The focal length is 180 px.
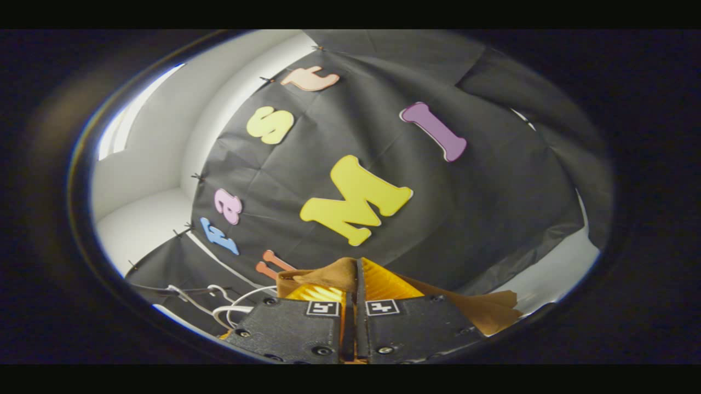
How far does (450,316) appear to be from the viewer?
6.0 cm

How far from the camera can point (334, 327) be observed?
0.06m

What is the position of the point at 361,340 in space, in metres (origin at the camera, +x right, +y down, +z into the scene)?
(0.007, 0.061, 0.058)

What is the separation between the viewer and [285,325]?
6.0 centimetres

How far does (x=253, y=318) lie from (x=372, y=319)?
0.181 ft

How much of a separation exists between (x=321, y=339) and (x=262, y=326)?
0.03 m

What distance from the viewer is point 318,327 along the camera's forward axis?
0.201 ft

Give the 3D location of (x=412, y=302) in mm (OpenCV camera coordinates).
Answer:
(33, 50, 76)

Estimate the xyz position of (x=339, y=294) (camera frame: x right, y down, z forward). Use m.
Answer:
(-0.003, 0.053, 0.096)

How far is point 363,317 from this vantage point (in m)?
0.07

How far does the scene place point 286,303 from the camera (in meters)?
0.08

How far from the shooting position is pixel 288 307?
74 mm

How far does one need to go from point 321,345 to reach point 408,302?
49mm

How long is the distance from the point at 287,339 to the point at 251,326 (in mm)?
19

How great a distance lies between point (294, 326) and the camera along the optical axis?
60 mm

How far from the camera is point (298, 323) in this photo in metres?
0.06
